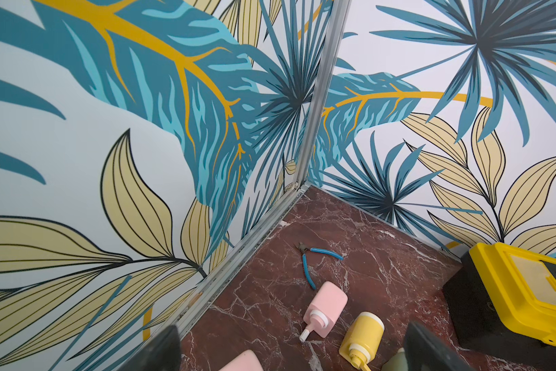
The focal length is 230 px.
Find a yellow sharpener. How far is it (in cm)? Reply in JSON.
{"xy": [360, 343], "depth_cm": 38.3}
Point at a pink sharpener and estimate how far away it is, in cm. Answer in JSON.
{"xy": [324, 309], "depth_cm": 41.3}
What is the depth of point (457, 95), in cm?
52.7
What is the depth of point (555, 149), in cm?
49.5
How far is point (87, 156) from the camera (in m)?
0.215
